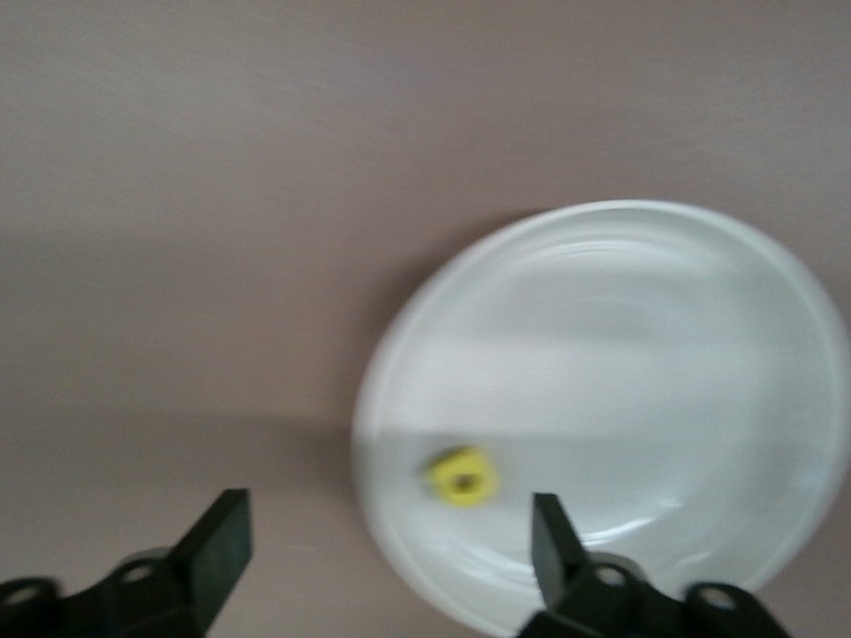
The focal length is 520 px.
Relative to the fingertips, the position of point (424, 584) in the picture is lower.
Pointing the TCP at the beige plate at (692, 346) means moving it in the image up.
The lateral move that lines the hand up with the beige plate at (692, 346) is 4.9in right.
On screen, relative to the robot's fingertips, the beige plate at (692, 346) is higher.
